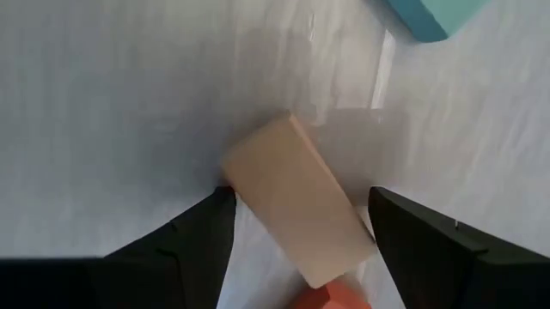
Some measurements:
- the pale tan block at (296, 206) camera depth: 10.1 centimeters.
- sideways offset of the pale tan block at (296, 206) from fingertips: Left: 0.4 centimeters.
